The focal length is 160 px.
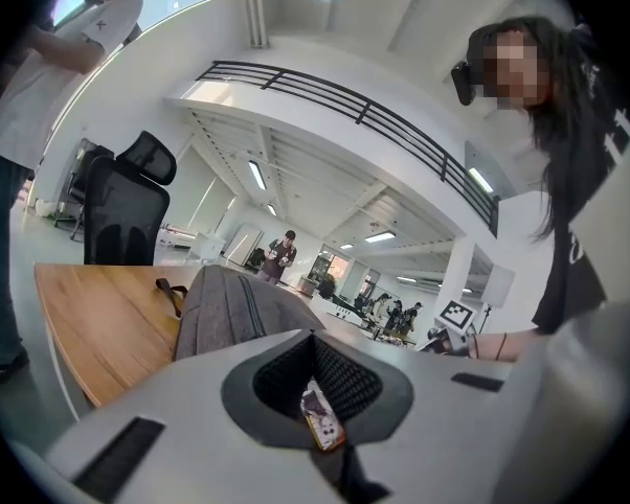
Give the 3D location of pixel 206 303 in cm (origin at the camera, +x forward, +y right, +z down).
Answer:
(20.2, -16.1, 7.8)

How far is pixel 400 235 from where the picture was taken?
3547 millimetres

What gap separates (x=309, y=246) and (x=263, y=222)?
1.615 metres

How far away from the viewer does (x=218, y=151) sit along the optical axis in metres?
3.307

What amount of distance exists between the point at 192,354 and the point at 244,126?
3.263 meters

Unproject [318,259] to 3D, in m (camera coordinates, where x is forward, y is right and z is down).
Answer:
(4.762, 0.112, 0.238)

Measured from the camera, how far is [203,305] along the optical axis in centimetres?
19.8

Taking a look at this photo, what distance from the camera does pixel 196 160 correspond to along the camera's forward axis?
3.035 m

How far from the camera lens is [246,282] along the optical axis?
28.5cm

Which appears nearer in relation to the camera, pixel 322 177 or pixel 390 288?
pixel 322 177

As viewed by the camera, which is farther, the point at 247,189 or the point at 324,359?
the point at 247,189

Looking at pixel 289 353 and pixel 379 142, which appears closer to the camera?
pixel 289 353

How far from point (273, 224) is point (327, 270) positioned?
7.114 feet

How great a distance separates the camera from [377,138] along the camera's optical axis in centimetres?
169.1

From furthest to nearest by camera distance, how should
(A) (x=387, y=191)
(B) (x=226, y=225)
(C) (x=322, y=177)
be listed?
(B) (x=226, y=225), (C) (x=322, y=177), (A) (x=387, y=191)

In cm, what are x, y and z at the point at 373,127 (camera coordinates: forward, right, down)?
(188.6, 85.8, -182.3)

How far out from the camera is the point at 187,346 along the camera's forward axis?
0.428ft

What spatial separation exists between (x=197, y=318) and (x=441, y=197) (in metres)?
2.627

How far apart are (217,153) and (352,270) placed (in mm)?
5074

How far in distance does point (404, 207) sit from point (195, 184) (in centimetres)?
497.8

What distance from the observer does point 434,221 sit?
8.024 ft

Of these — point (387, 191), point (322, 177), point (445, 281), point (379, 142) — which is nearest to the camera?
point (379, 142)

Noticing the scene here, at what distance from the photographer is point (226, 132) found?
8.127 feet
